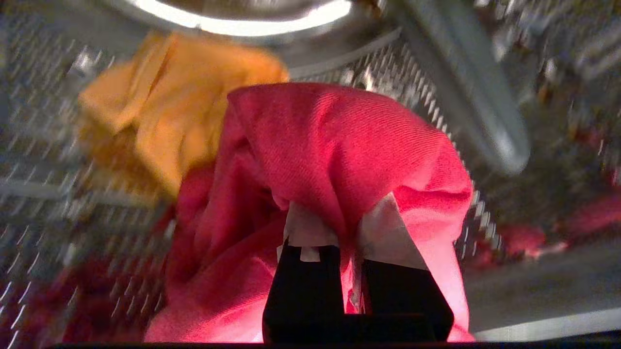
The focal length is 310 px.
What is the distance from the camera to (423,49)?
341 millimetres

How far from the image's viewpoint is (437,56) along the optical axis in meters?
0.33

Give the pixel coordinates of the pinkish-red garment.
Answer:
[340, 145]

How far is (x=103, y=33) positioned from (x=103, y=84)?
70 millimetres

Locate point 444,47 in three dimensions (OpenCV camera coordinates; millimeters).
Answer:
(135, -131, 318)

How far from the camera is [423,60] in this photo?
344 millimetres

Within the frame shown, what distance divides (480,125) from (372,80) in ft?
0.49

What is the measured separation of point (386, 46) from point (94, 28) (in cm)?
32.2

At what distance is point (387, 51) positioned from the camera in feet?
1.26

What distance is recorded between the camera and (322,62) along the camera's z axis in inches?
16.46

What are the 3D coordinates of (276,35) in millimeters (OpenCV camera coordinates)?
(-46, -185, 411)

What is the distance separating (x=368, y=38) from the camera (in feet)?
1.32

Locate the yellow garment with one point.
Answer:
(184, 97)

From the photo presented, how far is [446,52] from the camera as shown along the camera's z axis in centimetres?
31.7

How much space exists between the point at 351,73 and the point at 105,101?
0.922ft

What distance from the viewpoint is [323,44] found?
418 mm
